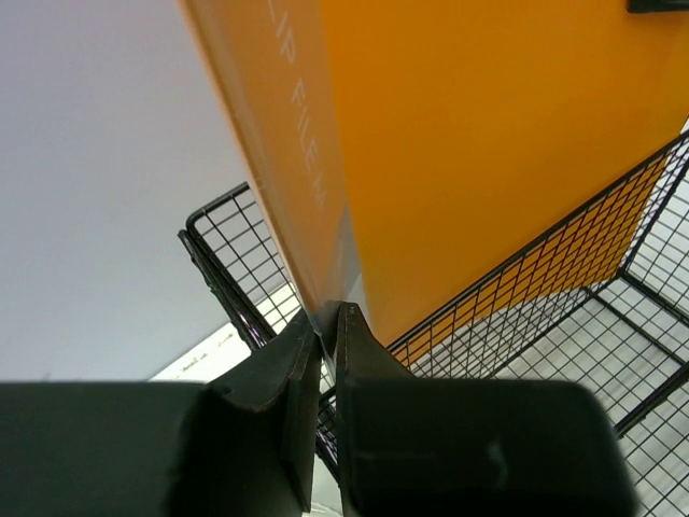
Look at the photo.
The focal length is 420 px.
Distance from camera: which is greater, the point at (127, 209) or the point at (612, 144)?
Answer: the point at (127, 209)
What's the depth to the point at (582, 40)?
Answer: roughly 185 millimetres
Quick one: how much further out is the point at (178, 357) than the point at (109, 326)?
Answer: roughly 67 millimetres
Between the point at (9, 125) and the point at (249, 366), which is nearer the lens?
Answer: the point at (249, 366)
